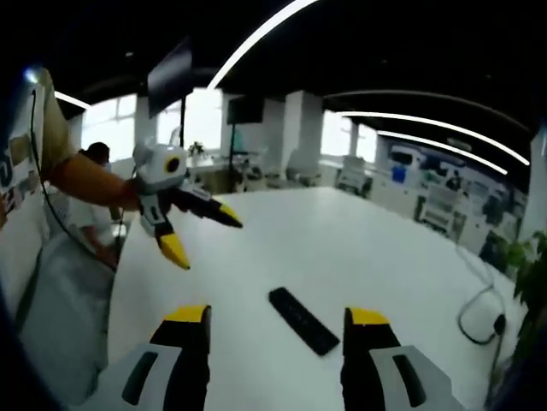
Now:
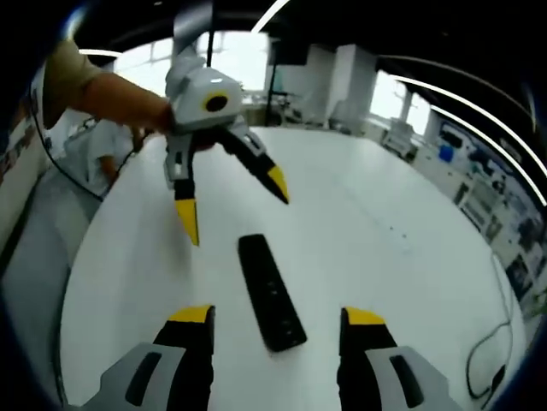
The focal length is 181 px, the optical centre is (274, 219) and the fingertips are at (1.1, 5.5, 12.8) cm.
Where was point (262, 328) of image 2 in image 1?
[305, 340]
